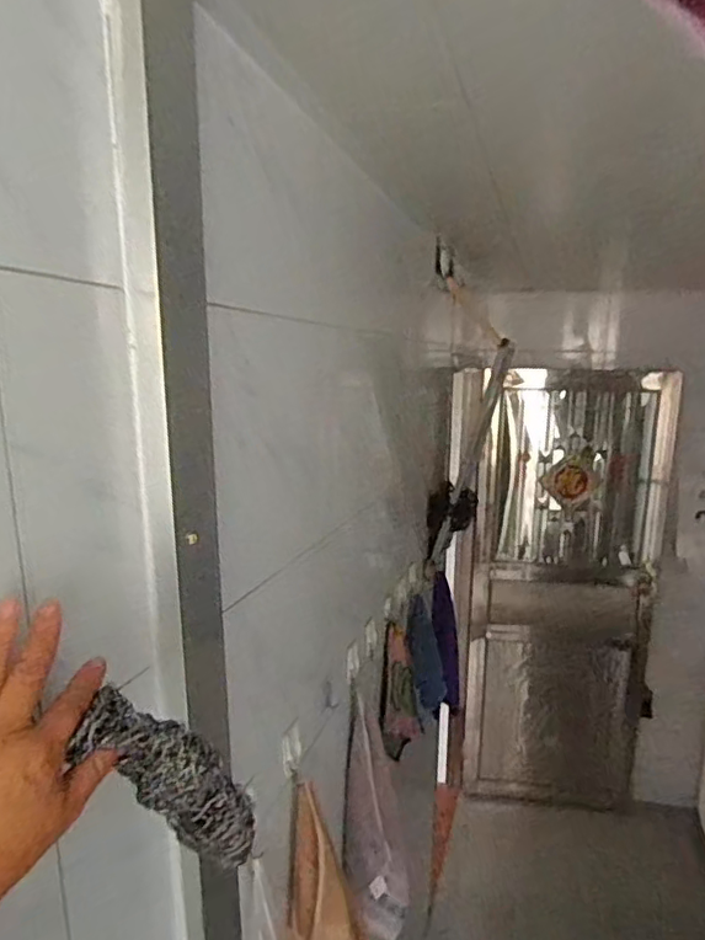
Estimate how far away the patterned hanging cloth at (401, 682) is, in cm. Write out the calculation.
Endpoints: (388, 621), (410, 744)
Real size ≈ 27.1 cm
Apparent size = √((410 − 388)² + (744 − 621)²) = 125 px
Focal length ≈ 700 px
Depth = focal length × real size / apparent size = 700 × 27.1 / 125 = 151.8 cm
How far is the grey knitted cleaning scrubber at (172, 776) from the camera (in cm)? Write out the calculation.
Endpoints: (82, 718), (255, 838)
Real size ≈ 13.4 cm
Apparent size = √((255 − 82)² + (838 − 718)²) = 211 px
Depth = focal length × real size / apparent size = 700 × 13.4 / 211 = 44.5 cm
